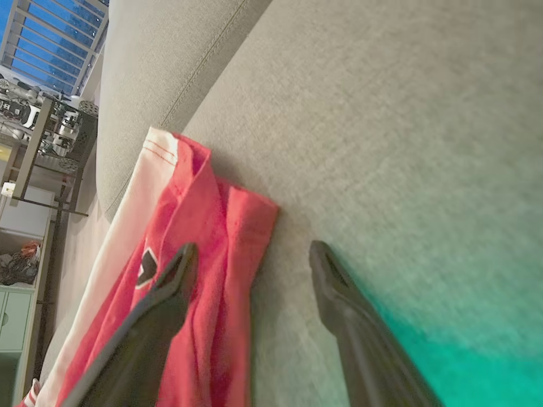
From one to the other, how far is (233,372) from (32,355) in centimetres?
229.8

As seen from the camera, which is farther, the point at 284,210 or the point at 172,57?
the point at 172,57

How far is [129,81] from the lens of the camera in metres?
0.465

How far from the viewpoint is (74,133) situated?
217.9cm

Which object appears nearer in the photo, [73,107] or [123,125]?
[123,125]

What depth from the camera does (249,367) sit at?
0.122m

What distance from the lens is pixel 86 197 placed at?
6.446 feet

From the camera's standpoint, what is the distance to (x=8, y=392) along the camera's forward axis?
153.5 cm

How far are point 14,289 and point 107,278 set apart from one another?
227.8 cm

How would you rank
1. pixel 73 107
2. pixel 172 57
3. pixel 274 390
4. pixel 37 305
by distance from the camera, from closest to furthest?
1. pixel 274 390
2. pixel 172 57
3. pixel 37 305
4. pixel 73 107

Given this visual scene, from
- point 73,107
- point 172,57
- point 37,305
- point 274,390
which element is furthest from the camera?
point 73,107

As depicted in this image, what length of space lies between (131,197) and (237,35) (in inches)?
10.72

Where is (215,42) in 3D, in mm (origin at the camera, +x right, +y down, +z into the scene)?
(-71, -207, 351)

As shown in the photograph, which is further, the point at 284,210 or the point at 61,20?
the point at 61,20

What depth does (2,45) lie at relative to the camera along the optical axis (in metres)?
2.329

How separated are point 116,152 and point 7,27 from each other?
316.7 cm

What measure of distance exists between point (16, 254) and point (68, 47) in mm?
2022

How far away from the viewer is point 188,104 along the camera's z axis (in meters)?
0.388

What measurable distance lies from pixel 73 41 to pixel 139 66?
3.016 m

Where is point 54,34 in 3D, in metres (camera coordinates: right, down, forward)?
(-2.055, -1.610, 2.431)

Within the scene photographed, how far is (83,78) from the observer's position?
2786 mm

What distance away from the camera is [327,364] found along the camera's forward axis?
3.89 inches

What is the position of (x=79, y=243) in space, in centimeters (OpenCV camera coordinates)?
(-131.3, 27.4, 181.5)
